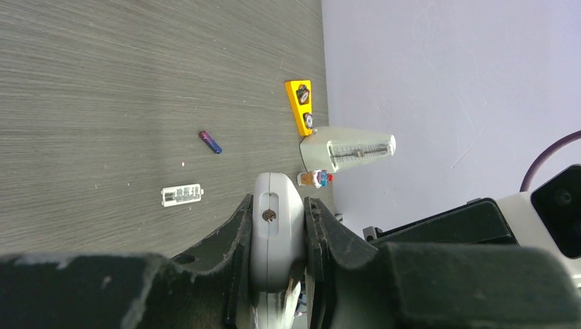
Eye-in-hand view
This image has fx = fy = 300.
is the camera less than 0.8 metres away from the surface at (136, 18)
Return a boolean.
true
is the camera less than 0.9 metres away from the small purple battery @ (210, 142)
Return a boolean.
true
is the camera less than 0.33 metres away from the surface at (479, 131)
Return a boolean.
false
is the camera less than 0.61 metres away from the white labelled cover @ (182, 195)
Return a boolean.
true
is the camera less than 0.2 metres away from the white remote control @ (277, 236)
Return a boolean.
true
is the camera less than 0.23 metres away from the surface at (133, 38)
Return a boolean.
false
